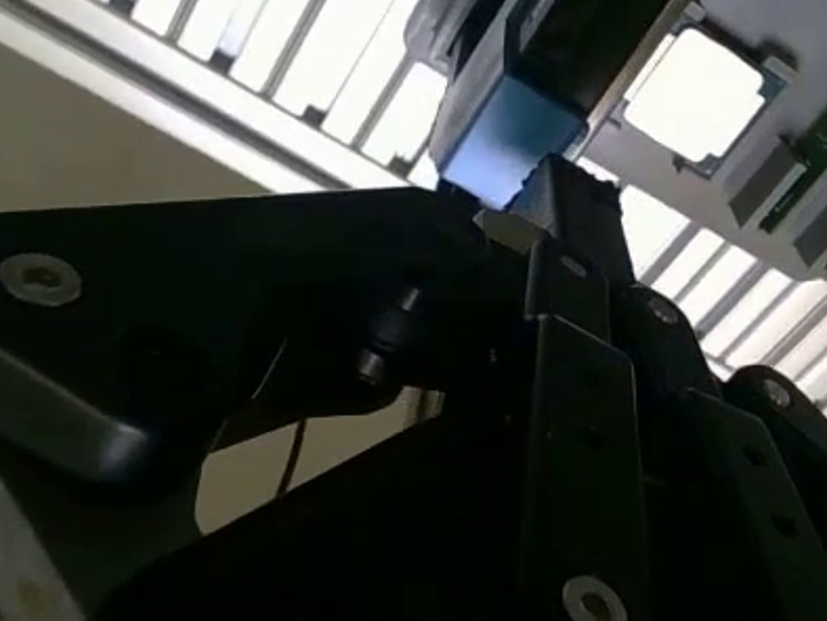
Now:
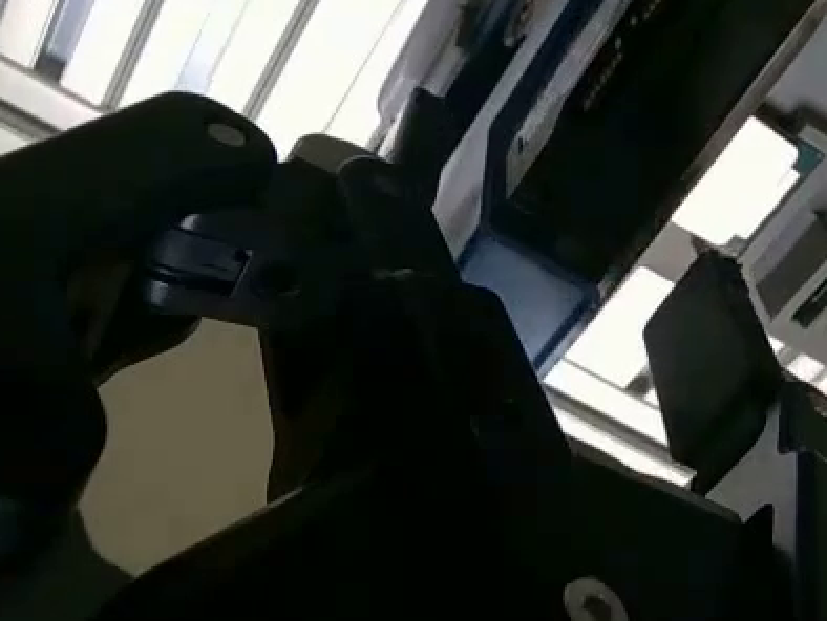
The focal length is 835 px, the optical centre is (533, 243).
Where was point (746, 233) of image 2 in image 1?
[719, 152]
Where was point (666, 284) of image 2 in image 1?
[651, 203]
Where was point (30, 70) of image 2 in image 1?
[105, 4]
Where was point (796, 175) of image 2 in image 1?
[762, 100]
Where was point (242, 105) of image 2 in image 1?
[286, 40]
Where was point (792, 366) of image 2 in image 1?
[763, 280]
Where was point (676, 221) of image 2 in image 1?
[659, 140]
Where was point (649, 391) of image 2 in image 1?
hidden
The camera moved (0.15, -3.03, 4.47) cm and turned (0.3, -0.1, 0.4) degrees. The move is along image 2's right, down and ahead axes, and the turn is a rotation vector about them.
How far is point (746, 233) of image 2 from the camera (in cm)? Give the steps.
Same point in image 1: (719, 152)
Lens distortion: small
Corrected for the turn = (719, 152) rotated by (-0.3, 0.1, -0.4) degrees = (720, 155)
Shift in y = 155 - 233 = -78 px
Pixels from centre = 155 - 243 = -88 px
Depth = (focal length * move down - pixels from centre * move ahead) / shift = (835 * (-3.03) - (-88) * 4.47) / (-78) = (-2530.05 - (-393.36)) / (-78) = -2136.69 / (-78) = 27.4 cm
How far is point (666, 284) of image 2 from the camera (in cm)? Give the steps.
Same point in image 1: (651, 203)
Lens distortion: small
Corrected for the turn = (651, 203) rotated by (-0.3, 0.1, -0.4) degrees = (652, 207)
Shift in y = 207 - 284 = -77 px
Pixels from centre = 207 - 243 = -36 px
Depth = (focal length * move down - pixels from centre * move ahead) / shift = (835 * (-3.03) - (-36) * 4.47) / (-77) = (-2530.05 - (-160.92)) / (-77) = -2369.13 / (-77) = 30.8 cm
